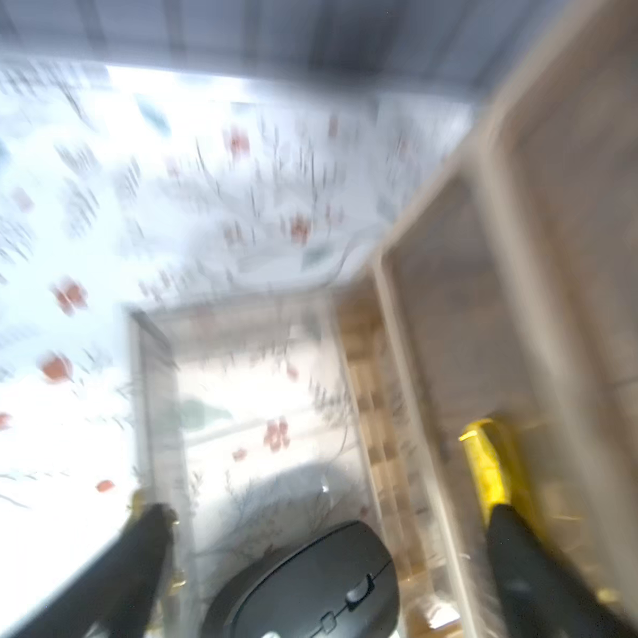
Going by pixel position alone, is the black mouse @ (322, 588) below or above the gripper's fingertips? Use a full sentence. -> In the shot, the black mouse @ (322, 588) is below the gripper's fingertips.
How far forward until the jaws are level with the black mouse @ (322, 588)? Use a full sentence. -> The approach-axis offset between the TCP and the black mouse @ (322, 588) is 0.033m.
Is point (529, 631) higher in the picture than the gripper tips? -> No.
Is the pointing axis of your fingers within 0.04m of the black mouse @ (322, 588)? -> no
